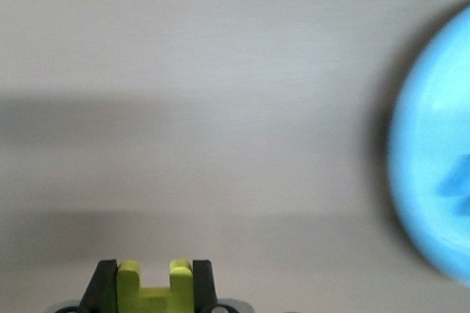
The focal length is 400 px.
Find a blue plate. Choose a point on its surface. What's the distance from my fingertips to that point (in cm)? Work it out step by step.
Where the fingertips would meet: pixel (154, 279), depth ≈ 16.4 cm
Blue plate: pixel (448, 128), depth ≈ 25.4 cm
Forward = object depth − fingertip depth = 25.4 − 16.4 = 9.0 cm
Right of the fingertips ≈ 18.4 cm
Down from the fingertips ≈ -6.4 cm
Total distance = √(forward² + right² + down²) = √(9.0² + 18.4² + (-6.4)²) = 21.5 cm
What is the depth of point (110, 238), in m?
0.251
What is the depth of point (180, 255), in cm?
25.6
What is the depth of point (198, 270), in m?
0.149
